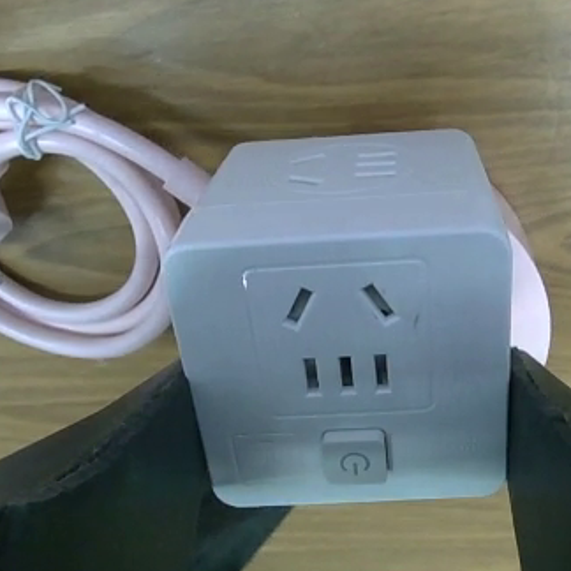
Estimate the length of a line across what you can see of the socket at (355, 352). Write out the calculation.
Physical size ~ 7.7 cm
Edges: (343, 138), (364, 500)
Size in the image = sqrt((364 - 343)**2 + (500 - 138)**2) = 363 px
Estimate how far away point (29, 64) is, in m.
0.20
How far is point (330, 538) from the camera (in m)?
0.30
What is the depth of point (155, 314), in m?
0.22
